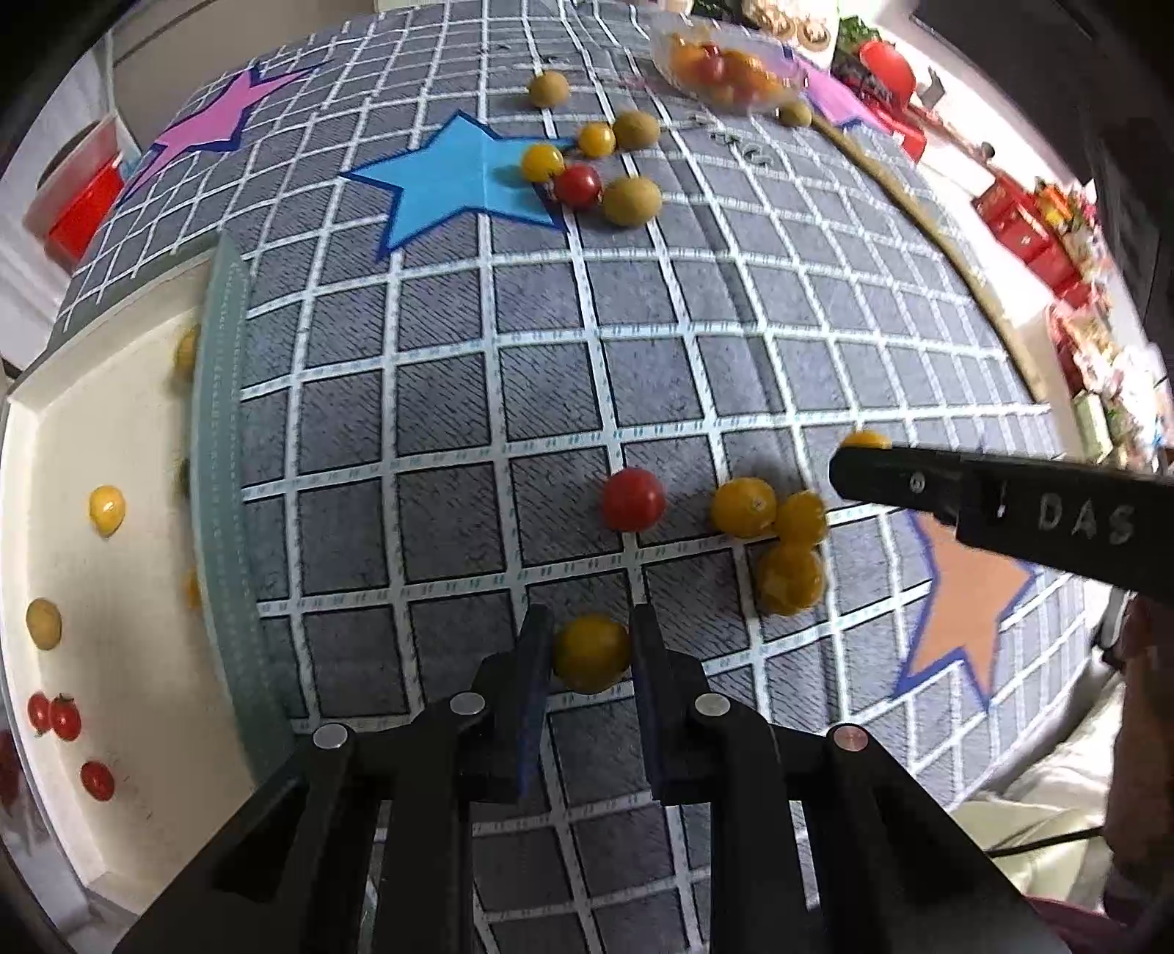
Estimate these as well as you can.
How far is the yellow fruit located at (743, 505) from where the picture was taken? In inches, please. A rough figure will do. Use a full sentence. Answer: The yellow fruit located at (743, 505) sits 6 in from the camera.
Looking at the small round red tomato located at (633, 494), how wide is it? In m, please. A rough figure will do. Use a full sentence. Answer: Width-wise, the small round red tomato located at (633, 494) comes in at 0.02 m.
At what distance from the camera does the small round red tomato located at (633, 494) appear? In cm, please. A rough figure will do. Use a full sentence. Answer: Seen from the camera, the small round red tomato located at (633, 494) lies at a depth of 14 cm.
